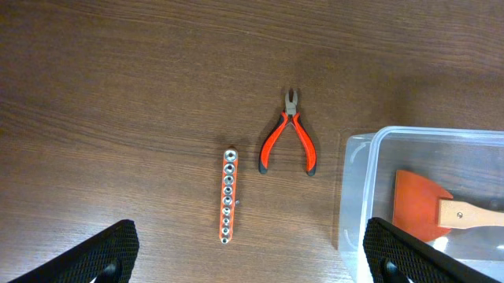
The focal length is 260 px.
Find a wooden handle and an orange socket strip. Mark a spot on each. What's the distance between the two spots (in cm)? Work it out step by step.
Wooden handle: pixel (461, 215), depth: about 32.2 cm
Orange socket strip: pixel (230, 163), depth: about 31.6 cm
Gap across the image: about 30.0 cm
Depth gap = 32.2 - 31.6 = 0.6 cm
Total distance = sqrt(gap across the image^2 + depth gap^2) = sqrt(30.0^2 + 0.6^2) = 30.0 cm
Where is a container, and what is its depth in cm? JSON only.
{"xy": [455, 156], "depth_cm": 33.8}
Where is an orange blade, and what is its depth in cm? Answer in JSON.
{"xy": [419, 192], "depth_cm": 32.8}
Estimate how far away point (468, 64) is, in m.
0.33
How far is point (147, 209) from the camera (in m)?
0.34
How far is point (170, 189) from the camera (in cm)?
33.5
